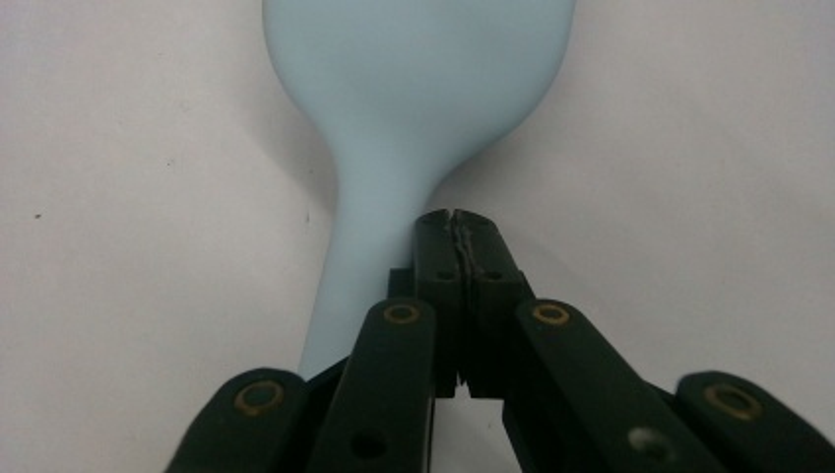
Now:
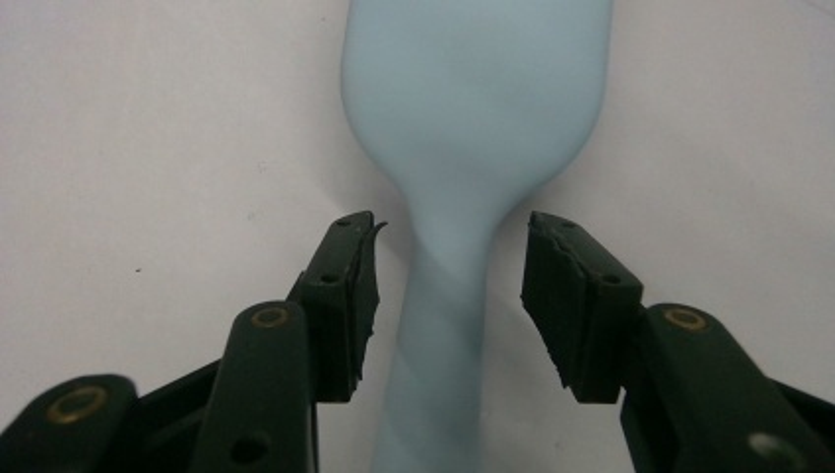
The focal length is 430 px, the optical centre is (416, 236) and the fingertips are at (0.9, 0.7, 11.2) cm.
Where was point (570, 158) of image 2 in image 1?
[521, 117]
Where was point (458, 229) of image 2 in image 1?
[388, 193]
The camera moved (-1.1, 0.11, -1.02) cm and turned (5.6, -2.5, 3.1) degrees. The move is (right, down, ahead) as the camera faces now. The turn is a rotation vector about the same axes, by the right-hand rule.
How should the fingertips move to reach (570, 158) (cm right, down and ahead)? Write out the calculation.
Same point in image 1: (521, 117)
Lens distortion: small
With the camera's turn undone = (521, 117) rotated by (-5.6, 2.5, -3.1) degrees = (533, 154)
Shift in x = 533 - 570 = -37 px
Pixels from centre = 533 - 416 = 117 px
Depth = (focal length · move right - pixels from centre · move ahead) / shift = (430 · (-1.1) - 117 · (-1.02)) / (-37) = (-473 - (-119.34)) / (-37) = -353.66 / (-37) = 9.6 cm
Right of the camera = (x - centre x) · depth / focal length = (570 - 416) · 9.6 / 430 = 3.4 cm
Down from the camera = (y - centre y) · depth / focal length = (158 - 236) · 9.6 / 430 = -1.7 cm
Offset = (right, down, depth) - fingertips = (3.4, -1.7, 9.6) - (0.9, 0.7, 11.2) = (2.5, -2.4, -1.6) cm
Between the fingers? no
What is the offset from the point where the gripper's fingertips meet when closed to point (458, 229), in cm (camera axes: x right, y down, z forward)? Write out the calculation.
Same point in image 1: (388, 193)
Lens distortion: small
With the camera's turn undone = (388, 193) rotated by (-5.6, 2.5, -3.1) degrees = (406, 236)
Shift in x = 406 - 458 = -52 px
Pixels from centre = 406 - 416 = -10 px
Depth = (focal length · move right - pixels from centre · move ahead) / shift = (430 · (-1.1) - (-10) · (-1.02)) / (-52) = (-473 - 10.2) / (-52) = -483.2 / (-52) = 9.3 cm
Right of the camera = (x - centre x) · depth / focal length = (458 - 416) · 9.3 / 430 = 0.9 cm
Down from the camera = (y - centre y) · depth / focal length = (229 - 236) · 9.3 / 430 = -0.2 cm
Offset = (right, down, depth) - fingertips = (0.9, -0.2, 9.3) - (0.9, 0.7, 11.2) = (0.0, -0.9, -1.9) cm
Between the fingers? maybe
